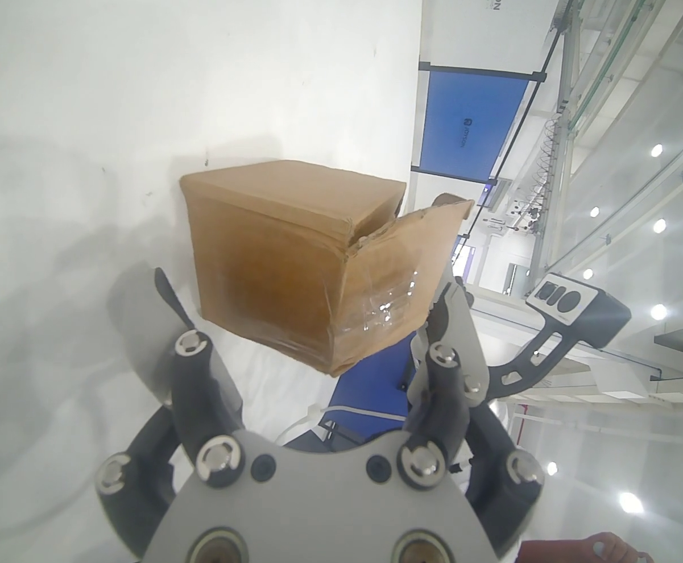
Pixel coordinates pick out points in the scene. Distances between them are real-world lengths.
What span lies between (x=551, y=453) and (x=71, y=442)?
298.03 inches

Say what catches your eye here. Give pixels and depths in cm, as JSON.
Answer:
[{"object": "carton", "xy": [278, 247], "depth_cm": 10.2}]

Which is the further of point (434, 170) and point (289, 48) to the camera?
point (434, 170)

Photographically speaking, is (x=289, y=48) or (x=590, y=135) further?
(x=590, y=135)

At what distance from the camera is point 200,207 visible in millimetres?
112

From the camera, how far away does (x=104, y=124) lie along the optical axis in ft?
0.260

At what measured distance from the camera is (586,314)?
185 mm

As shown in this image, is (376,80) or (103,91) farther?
(376,80)

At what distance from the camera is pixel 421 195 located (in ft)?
14.512

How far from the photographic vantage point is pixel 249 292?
0.387ft

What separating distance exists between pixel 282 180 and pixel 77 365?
0.114 metres

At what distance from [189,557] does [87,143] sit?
11.3cm

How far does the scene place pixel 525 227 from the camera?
242.84 inches

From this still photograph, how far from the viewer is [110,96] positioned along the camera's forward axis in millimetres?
78

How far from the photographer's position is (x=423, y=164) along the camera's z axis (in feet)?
12.568

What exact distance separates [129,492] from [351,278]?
0.282 ft

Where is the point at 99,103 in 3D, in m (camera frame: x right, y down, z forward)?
(-0.077, -0.057, 0.076)

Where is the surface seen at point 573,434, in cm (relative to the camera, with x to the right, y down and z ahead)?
(441.8, 291.4, 510.8)
